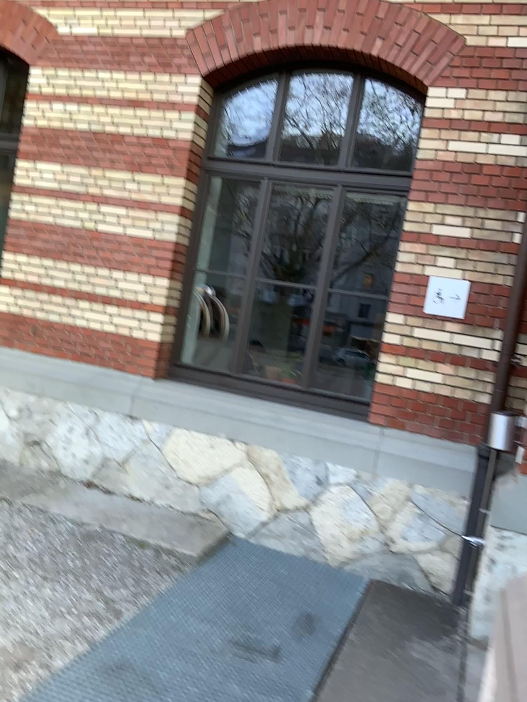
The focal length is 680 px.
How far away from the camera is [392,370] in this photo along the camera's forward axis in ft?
15.3

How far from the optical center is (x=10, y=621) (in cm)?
320

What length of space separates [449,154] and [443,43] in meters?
0.77

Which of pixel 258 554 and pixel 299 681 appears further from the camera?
pixel 258 554

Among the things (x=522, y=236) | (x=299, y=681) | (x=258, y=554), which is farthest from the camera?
(x=258, y=554)

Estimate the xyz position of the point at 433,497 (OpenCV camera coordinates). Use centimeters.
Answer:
(112, 96, 448)

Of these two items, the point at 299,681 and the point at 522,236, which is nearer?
the point at 299,681

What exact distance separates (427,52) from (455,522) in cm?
317

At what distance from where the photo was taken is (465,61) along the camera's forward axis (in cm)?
451

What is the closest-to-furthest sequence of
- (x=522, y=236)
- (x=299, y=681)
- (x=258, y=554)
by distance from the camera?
(x=299, y=681) < (x=522, y=236) < (x=258, y=554)

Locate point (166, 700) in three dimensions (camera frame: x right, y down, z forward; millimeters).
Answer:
(-401, 1443, 2811)

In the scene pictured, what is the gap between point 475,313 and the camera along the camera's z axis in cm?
447

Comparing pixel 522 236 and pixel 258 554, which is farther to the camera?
pixel 258 554

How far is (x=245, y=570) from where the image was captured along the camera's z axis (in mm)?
4359

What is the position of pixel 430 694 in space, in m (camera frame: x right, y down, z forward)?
(0.76, 1.57, 3.14)

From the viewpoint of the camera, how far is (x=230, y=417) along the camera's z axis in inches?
194

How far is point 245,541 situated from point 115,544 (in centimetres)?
99

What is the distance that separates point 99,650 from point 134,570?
3.04 ft

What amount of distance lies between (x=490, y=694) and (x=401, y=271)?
3101 mm

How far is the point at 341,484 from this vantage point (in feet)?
15.3

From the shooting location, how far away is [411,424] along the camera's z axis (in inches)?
183

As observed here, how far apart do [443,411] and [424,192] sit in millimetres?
1495

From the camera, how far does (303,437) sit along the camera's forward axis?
15.6 ft
